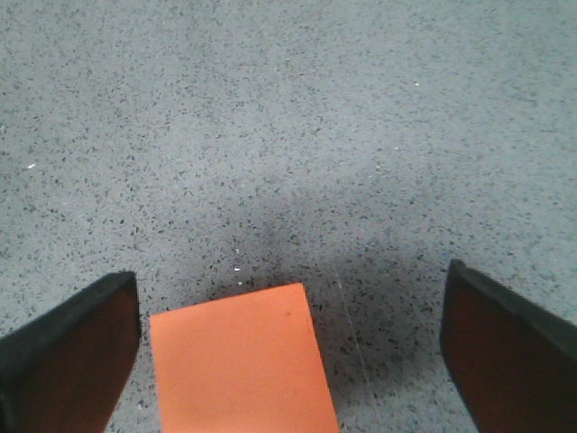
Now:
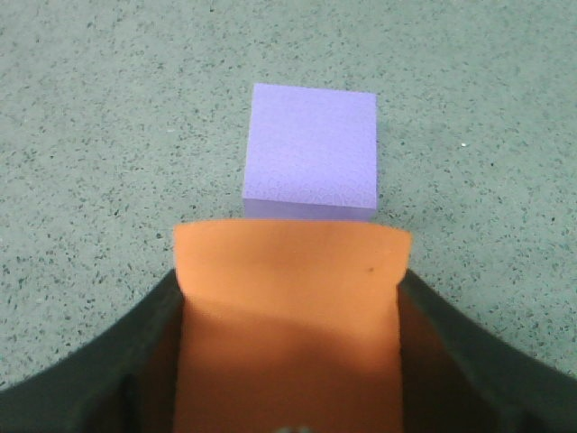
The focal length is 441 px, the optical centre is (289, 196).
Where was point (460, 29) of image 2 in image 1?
[29, 41]
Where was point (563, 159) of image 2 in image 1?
[138, 153]
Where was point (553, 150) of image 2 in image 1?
[127, 146]
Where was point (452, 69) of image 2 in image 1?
[17, 86]
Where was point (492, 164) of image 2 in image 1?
[59, 180]
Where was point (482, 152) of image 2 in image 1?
[48, 170]
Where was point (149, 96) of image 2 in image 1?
out of view
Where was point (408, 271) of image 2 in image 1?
on the gripper
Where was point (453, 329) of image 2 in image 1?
on the gripper
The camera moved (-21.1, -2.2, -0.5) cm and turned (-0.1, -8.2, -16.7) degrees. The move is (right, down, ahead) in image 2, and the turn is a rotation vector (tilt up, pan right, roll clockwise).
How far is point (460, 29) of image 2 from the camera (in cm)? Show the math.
Same point in image 1: (29, 41)
Lens distortion: small
Without the rotation = (29, 41) rotated by (0.1, 8.2, 16.7) degrees = (158, -6)
Shift in x = 158 − 460 = -302 px
Pixels from centre = 158 − 289 = -131 px
Depth = (focal length × move right − pixels from centre × move ahead) ÷ shift = (441 × (-21.1) − (-131) × (-0.5)) ÷ (-302) = (-9305.1 − 65.5) ÷ (-302) = -9370.6 ÷ (-302) = 31.0 cm
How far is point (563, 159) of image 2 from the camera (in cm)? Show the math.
Same point in image 1: (138, 153)
Lens distortion: small
Without the rotation = (138, 153) rotated by (0.1, 8.2, 16.7) degrees = (223, 123)
Shift in x = 223 − 563 = -340 px
Pixels from centre = 223 − 289 = -66 px
Depth = (focal length × move right − pixels from centre × move ahead) ÷ shift = (441 × (-21.1) − (-66) × (-0.5)) ÷ (-340) = (-9305.1 − 33) ÷ (-340) = -9338.1 ÷ (-340) = 27.5 cm
